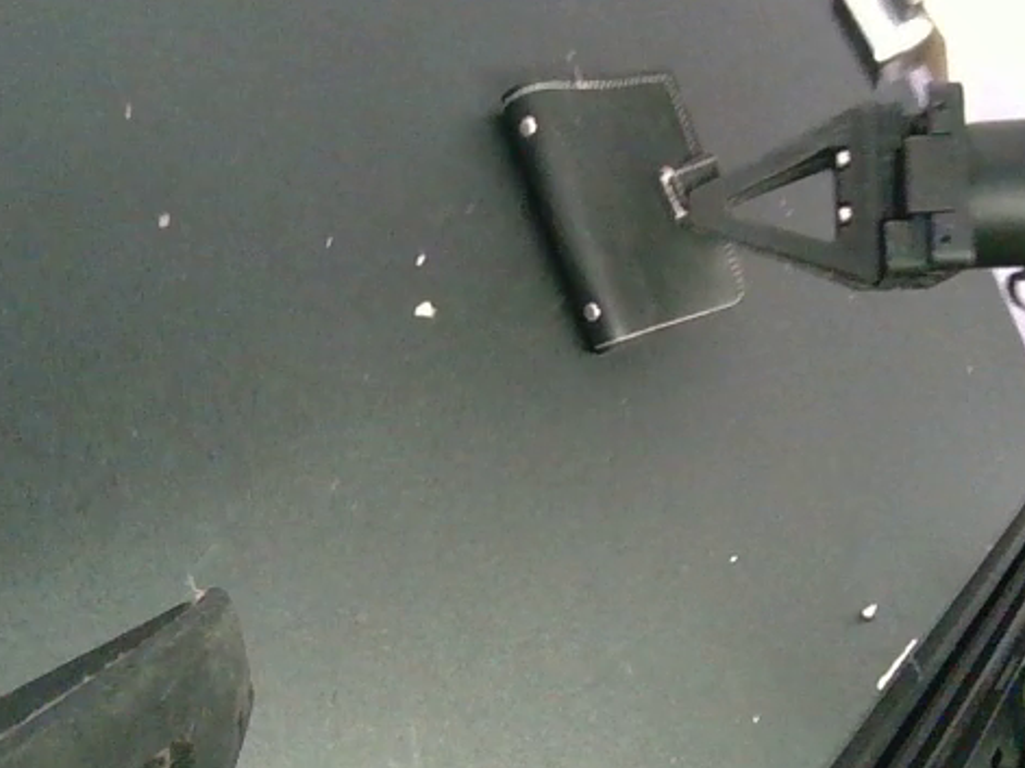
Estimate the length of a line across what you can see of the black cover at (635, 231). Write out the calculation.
True size ≈ 10.1 cm
Endpoints: (583, 79), (667, 324)
Apparent size = √((667 - 583)² + (324 - 79)²) = 259 px
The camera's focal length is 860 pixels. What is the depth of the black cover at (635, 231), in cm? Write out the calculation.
Depth = focal length × true size / apparent size = 860 × 10.1 / 259 = 33.5 cm
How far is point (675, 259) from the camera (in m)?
0.34
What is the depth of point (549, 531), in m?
0.28
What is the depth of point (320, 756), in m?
0.21
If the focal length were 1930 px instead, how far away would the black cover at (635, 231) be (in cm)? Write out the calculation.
Depth = focal length × true size / apparent size = 1930 × 10.1 / 259 = 75.3 cm
